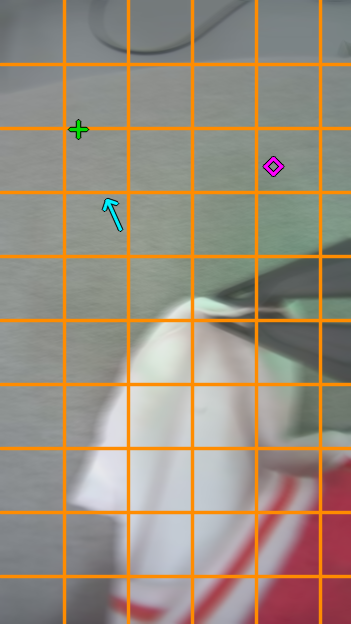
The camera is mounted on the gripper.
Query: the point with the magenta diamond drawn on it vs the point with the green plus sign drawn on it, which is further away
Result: Probably the point with the green plus sign drawn on it.
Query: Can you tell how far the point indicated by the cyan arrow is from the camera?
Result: Close to 15 centimetres.
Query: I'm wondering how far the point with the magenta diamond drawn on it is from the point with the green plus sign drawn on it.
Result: Roughly 14 centimetres.
